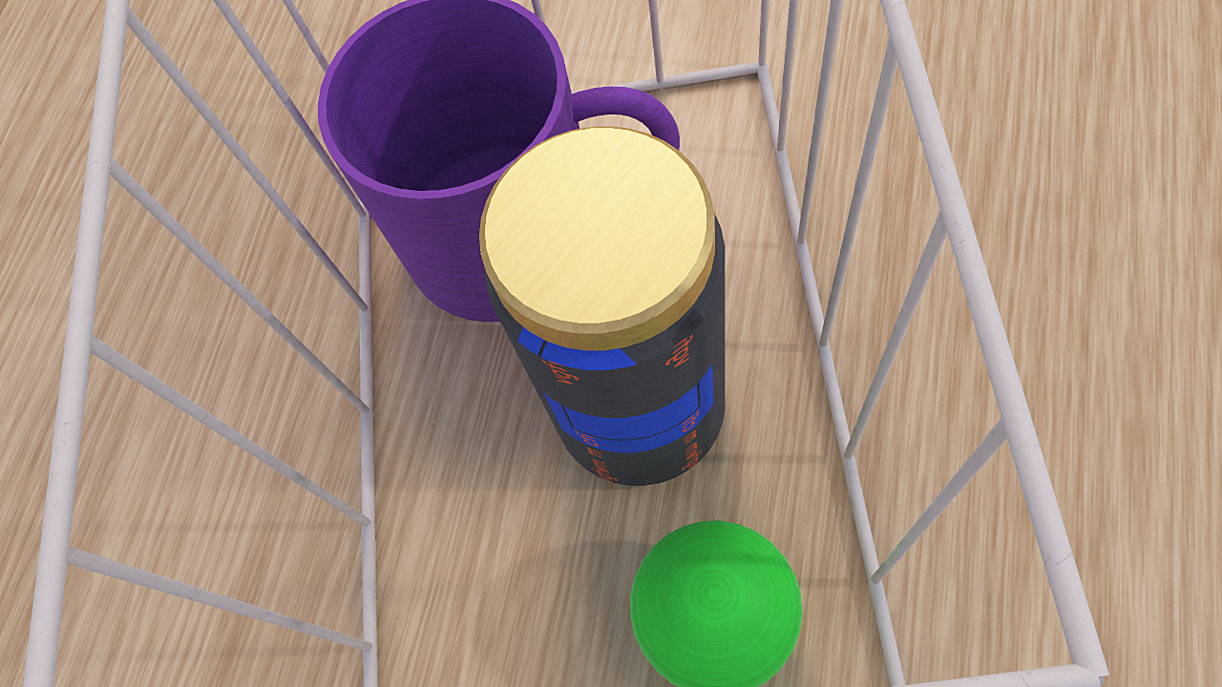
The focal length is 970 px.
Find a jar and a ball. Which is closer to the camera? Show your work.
Jar: pixel (613, 298), depth ≈ 24.1 cm
Ball: pixel (716, 606), depth ≈ 29.6 cm
Compare the depths: 24.1 < 29.6
Answer: jar
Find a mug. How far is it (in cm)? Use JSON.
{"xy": [452, 127], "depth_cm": 41.4}
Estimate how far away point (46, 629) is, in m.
0.180
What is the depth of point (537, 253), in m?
0.249
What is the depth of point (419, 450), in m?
0.387
